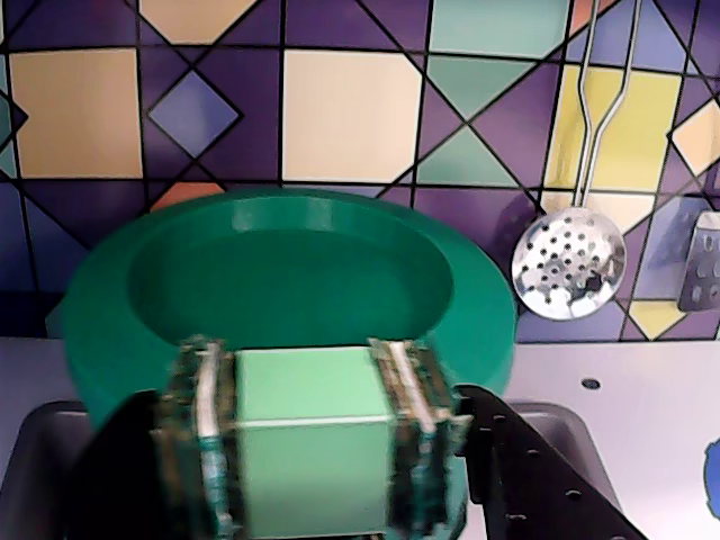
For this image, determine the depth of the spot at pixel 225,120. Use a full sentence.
The depth of the spot at pixel 225,120 is 0.31 m.
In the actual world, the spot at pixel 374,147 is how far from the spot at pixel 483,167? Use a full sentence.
Taking depth into account, the spot at pixel 374,147 and the spot at pixel 483,167 are 0.05 m apart.
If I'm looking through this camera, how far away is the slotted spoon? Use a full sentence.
The distance from the camera to the slotted spoon is 0.34 m.
